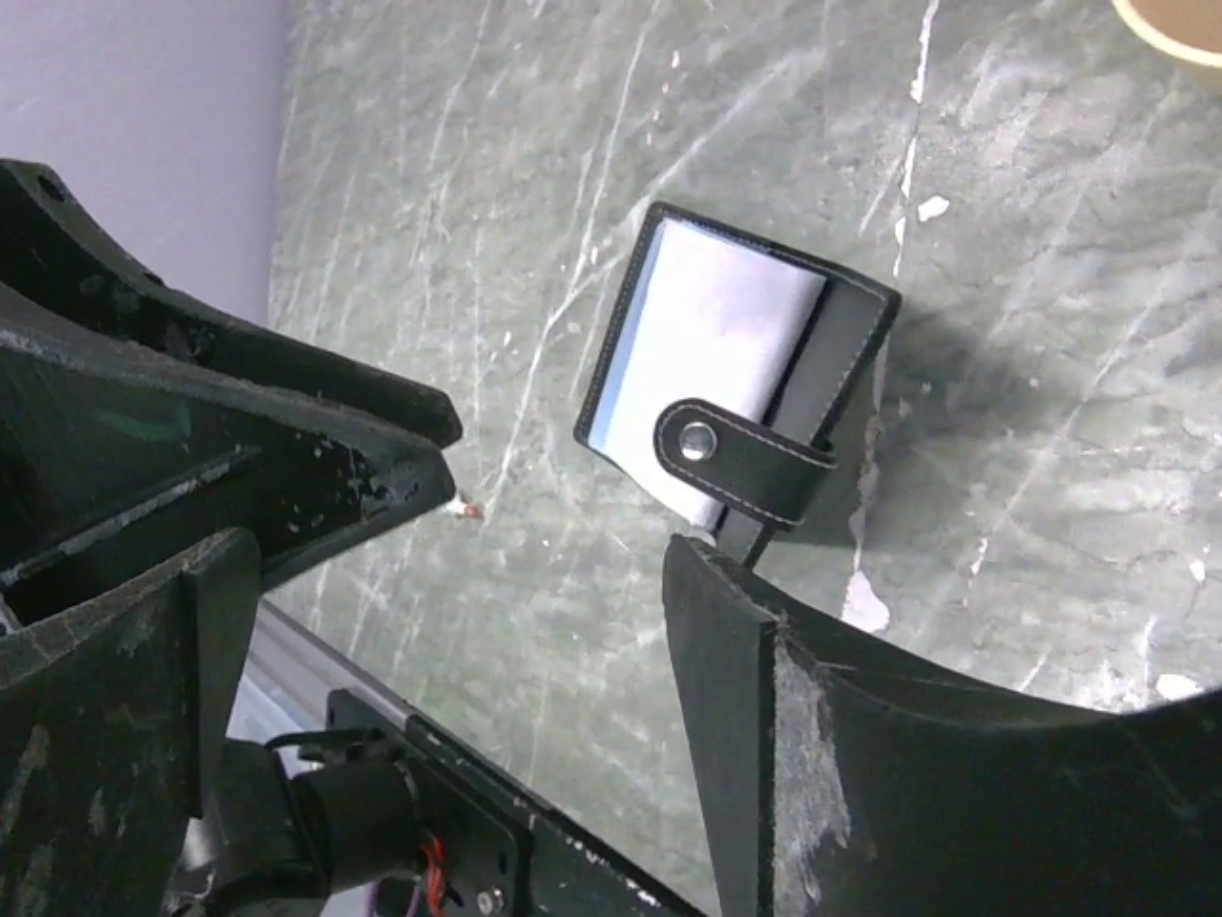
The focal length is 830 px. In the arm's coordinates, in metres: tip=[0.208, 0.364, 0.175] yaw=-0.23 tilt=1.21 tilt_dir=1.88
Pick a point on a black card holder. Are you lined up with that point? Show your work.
Black card holder: at (755, 463)
Where the gripper would land if lowered straight down: (922, 536)
Gap right in the picture ≈ -0.001 m
Gap up in the picture ≈ 0.019 m
Picture right, in the arm's axes = (cos(yaw), sin(yaw)) = (cos(-0.23), sin(-0.23)) = (0.974, -0.228)
Picture up, in the arm's axes = (-sin(yaw), cos(yaw)) = (0.228, 0.974)
Move = gap right * picture right + gap up * picture up = -0.001 * (0.974, -0.228) + 0.019 * (0.228, 0.974) = (0.003, 0.019) m
New position = tip + move = (0.208, 0.364) + (0.003, 0.019) = (0.211, 0.383) m
Distance to move = sqrt(0.003^2 + 0.019^2) = 0.019 m
Lined up (within 0.02 m)? 0.019 < 0.02, so yes
